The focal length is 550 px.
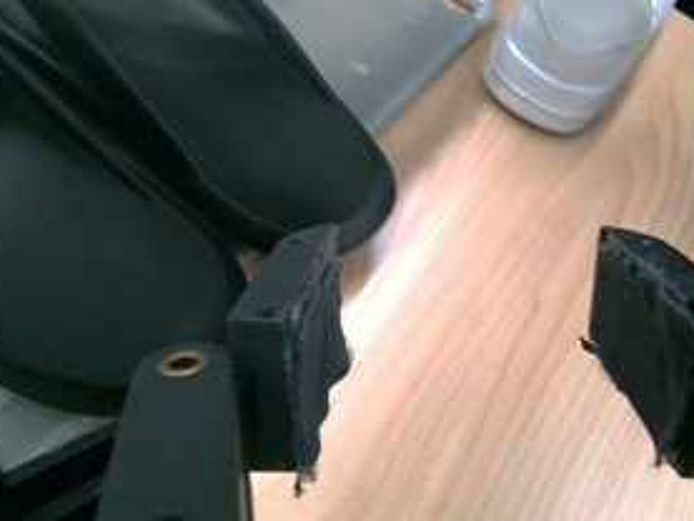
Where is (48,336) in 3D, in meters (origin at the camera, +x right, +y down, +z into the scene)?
(-0.105, 0.027, 0.208)

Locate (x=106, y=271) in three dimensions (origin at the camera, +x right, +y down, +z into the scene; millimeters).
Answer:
(-91, 4, 222)

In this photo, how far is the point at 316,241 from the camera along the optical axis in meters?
0.10

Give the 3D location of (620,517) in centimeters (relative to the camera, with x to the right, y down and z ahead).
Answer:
(12.6, 11.9, 23.6)

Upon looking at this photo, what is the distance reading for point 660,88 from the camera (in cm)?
38.1

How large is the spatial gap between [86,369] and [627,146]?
0.34m

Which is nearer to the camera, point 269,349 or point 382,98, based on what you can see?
point 269,349

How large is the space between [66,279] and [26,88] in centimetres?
9.6

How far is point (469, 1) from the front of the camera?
38.2cm

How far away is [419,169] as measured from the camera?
1.033ft

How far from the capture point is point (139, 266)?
22.4 centimetres

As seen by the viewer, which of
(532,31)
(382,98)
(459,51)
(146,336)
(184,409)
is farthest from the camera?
(459,51)

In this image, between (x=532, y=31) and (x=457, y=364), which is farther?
(x=532, y=31)

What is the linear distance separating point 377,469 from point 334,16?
281 mm

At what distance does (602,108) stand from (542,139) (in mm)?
63

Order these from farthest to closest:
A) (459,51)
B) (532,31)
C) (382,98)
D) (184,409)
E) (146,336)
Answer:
(459,51) → (382,98) → (532,31) → (146,336) → (184,409)

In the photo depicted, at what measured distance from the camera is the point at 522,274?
0.29m

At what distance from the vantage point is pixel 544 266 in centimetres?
29.4

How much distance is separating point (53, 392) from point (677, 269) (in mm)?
205

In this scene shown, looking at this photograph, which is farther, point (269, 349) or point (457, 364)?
point (457, 364)

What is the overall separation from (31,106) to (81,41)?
0.125 feet

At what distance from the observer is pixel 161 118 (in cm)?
24.3

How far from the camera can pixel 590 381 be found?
0.27m
